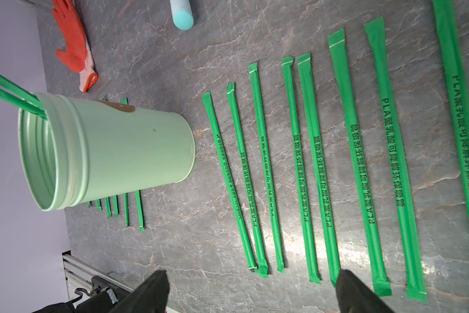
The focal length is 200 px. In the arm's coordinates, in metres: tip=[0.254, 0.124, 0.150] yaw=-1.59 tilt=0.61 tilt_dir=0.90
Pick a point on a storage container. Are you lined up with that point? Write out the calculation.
Storage container: at (119, 146)
Spot straight below the gripper: (313, 207)
Offset right in the picture ≈ -0.177 m
Offset up in the picture ≈ 0.061 m
Picture right, in the arm's axes = (cos(yaw), sin(yaw)) = (cos(-1.59), sin(-1.59)) = (-0.019, -1.000)
Picture up, in the arm's axes = (-sin(yaw), cos(yaw)) = (1.000, -0.019)
Move = offset right × picture right + offset up × picture up = -0.177 × (-0.019, -1.000) + 0.061 × (1.000, -0.019) = (0.064, 0.176) m
Goal = tip + move = (0.254, 0.124) + (0.064, 0.176) = (0.318, 0.300) m
Length of the move = √(0.064² + 0.176²) = 0.187 m
Lined up (within 0.02 m)? 0.187 ≥ 0.02, so no
